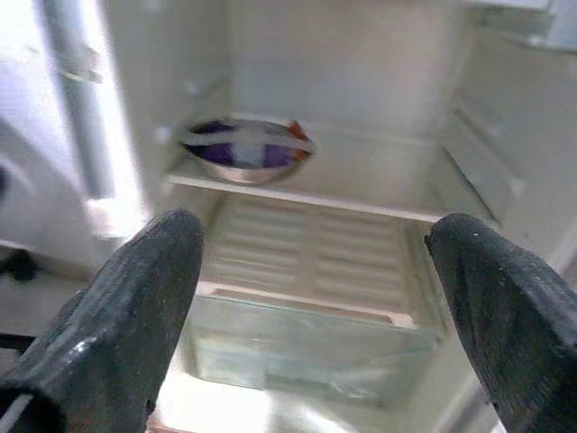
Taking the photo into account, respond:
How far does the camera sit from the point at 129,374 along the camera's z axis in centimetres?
6.3

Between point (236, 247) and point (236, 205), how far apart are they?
0.115 m

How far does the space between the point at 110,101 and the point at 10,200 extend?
0.891 meters

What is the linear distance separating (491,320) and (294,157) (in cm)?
35.1

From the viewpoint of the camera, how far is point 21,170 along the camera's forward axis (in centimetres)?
89.6

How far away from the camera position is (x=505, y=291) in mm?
69

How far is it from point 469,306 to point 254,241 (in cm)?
49.0

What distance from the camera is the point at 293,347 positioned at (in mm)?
549

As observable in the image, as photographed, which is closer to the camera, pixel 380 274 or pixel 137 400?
pixel 137 400

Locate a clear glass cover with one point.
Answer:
[306, 338]

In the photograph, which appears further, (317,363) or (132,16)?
(317,363)

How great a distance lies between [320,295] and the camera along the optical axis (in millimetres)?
483

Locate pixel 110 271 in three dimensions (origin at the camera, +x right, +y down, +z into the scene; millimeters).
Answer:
(-32, 11, 67)

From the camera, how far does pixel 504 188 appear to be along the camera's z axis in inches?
15.82

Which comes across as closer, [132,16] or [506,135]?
[132,16]

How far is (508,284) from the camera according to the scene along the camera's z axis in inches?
2.67

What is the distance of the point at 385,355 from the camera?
1.725 ft

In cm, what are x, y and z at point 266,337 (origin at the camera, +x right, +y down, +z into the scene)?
(-3.0, 18.8, 54.1)
